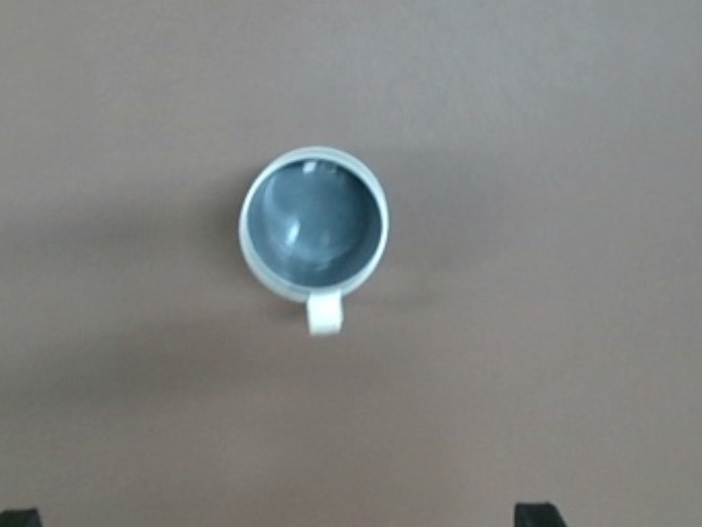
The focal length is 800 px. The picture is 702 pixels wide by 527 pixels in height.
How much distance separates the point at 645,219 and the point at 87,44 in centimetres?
38.3

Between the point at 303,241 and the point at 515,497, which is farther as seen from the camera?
the point at 515,497

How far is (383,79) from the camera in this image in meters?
0.51

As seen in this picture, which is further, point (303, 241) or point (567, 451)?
point (567, 451)

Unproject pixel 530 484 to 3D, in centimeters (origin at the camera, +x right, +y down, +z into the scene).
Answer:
(12.5, 15.4, 56.6)

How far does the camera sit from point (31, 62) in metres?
0.51

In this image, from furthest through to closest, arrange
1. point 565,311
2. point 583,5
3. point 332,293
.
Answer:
point 565,311, point 583,5, point 332,293

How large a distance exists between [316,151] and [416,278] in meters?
0.13

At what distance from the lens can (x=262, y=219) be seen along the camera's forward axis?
495 mm

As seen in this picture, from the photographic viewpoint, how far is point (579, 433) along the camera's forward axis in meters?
0.56

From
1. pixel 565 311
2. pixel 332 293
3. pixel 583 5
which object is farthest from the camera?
pixel 565 311

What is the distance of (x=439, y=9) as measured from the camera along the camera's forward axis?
504 mm

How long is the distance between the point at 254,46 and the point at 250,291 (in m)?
0.16

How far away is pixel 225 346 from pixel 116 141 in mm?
156

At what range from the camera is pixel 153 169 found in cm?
52.1

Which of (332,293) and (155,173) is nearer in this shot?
(332,293)

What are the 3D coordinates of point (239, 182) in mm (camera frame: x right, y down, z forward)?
(-74, -54, 524)

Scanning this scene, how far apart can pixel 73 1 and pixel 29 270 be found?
18.1 cm

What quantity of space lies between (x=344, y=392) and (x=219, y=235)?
137mm

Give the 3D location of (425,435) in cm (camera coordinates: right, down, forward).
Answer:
(5.1, 11.9, 55.8)

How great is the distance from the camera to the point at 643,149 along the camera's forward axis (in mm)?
522

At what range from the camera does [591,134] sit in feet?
1.71

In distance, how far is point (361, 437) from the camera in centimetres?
55.8
